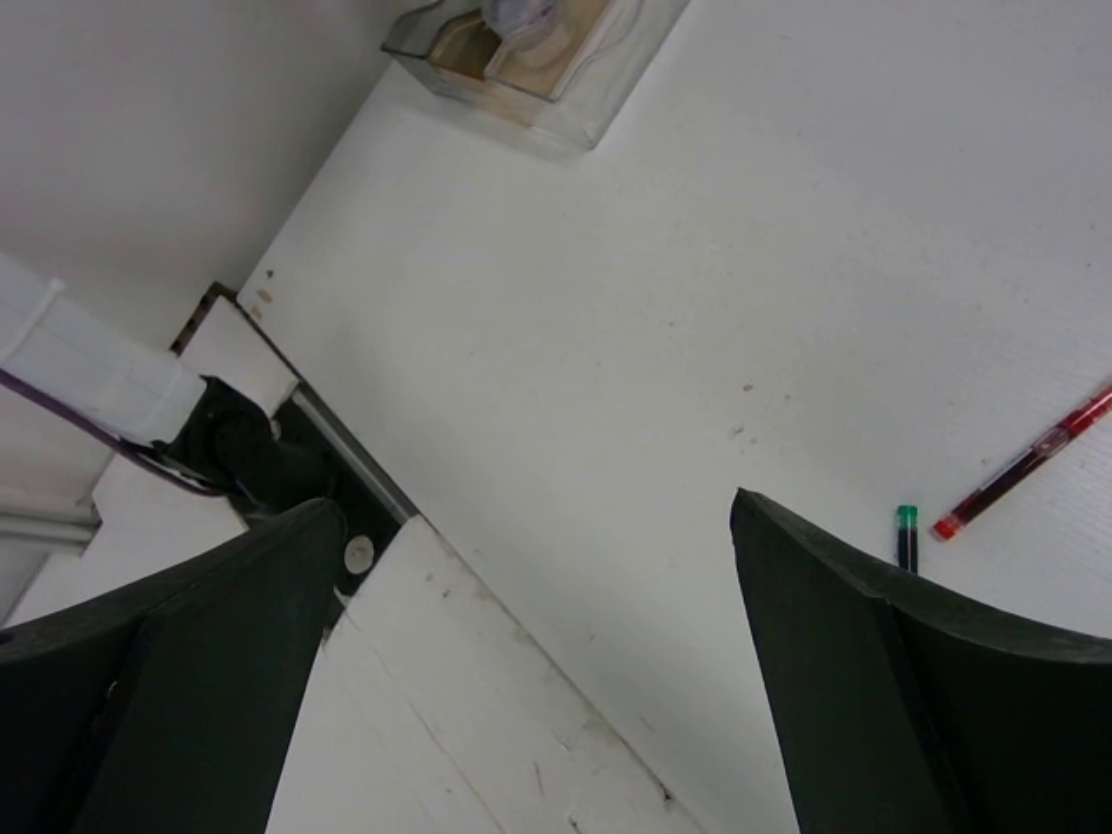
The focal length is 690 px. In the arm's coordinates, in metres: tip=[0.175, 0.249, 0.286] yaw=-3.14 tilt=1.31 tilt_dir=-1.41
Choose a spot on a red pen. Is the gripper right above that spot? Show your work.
Red pen: pixel (1083, 416)
Going straight down, the gripper lands at: (803, 620)
Error right in the picture ≈ 0.142 m
Error up in the picture ≈ 0.084 m
Picture right, in the arm's axes = (cos(yaw), sin(yaw)) = (cos(-3.14), sin(-3.14)) = (-1.000, -0.002)
Picture up, in the arm's axes = (-sin(yaw), cos(yaw)) = (0.002, -1.000)
Move = error right × picture right + error up × picture up = 0.142 × (-1.000, -0.002) + 0.084 × (0.002, -1.000) = (-0.142, -0.084) m
Goal = tip + move = (0.175, 0.249) + (-0.142, -0.084) = (0.033, 0.165) m
Length of the move = √((-0.142)² + (-0.084)²) = 0.165 m
Lined up (within 0.02 m)? 0.165 ≥ 0.02, so no
